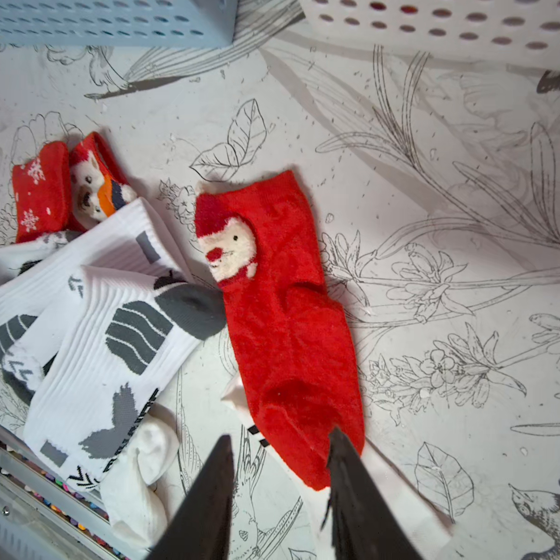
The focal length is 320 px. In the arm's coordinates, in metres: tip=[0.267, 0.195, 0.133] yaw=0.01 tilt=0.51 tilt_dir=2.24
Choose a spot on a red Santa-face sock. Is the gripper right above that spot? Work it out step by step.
Red Santa-face sock: at (290, 337)
Spot straight below the gripper: (340, 346)
Error right in the image ≈ -0.033 m
Error up in the image ≈ 0.003 m
Image right, in the arm's axes = (cos(yaw), sin(yaw)) = (cos(0.01), sin(0.01)) = (1.000, 0.010)
Image up, in the arm's axes = (-sin(yaw), cos(yaw)) = (-0.010, 1.000)
Move = error right × image right + error up × image up = -0.033 × (1.000, 0.010) + 0.003 × (-0.010, 1.000) = (-0.033, 0.003) m
Target = tip + move = (0.267, 0.195) + (-0.033, 0.003) = (0.234, 0.198) m
Length of the move = √((-0.033)² + 0.003²) = 0.033 m
Lined up (within 0.02 m)? 0.033 ≥ 0.02, so no
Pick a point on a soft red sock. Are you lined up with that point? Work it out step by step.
Soft red sock: at (41, 187)
Spot straight below the gripper: (340, 346)
Error right in the image ≈ -0.240 m
Error up in the image ≈ 0.103 m
Image right, in the arm's axes = (cos(yaw), sin(yaw)) = (cos(0.01), sin(0.01)) = (1.000, 0.010)
Image up, in the arm's axes = (-sin(yaw), cos(yaw)) = (-0.010, 1.000)
Move = error right × image right + error up × image up = -0.240 × (1.000, 0.010) + 0.103 × (-0.010, 1.000) = (-0.241, 0.101) m
Target = tip + move = (0.267, 0.195) + (-0.241, 0.101) = (0.026, 0.296) m
Length of the move = √((-0.241)² + 0.101²) = 0.261 m
Lined up (within 0.02 m)? 0.261 ≥ 0.02, so no
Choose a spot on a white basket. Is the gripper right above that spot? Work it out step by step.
White basket: at (527, 36)
Spot straight below the gripper: (340, 346)
Error right in the image ≈ 0.085 m
Error up in the image ≈ 0.147 m
Image right, in the arm's axes = (cos(yaw), sin(yaw)) = (cos(0.01), sin(0.01)) = (1.000, 0.010)
Image up, in the arm's axes = (-sin(yaw), cos(yaw)) = (-0.010, 1.000)
Move = error right × image right + error up × image up = 0.085 × (1.000, 0.010) + 0.147 × (-0.010, 1.000) = (0.084, 0.148) m
Target = tip + move = (0.267, 0.195) + (0.084, 0.148) = (0.351, 0.343) m
Length of the move = √(0.084² + 0.148²) = 0.170 m
Lined up (within 0.02 m)? 0.170 ≥ 0.02, so no
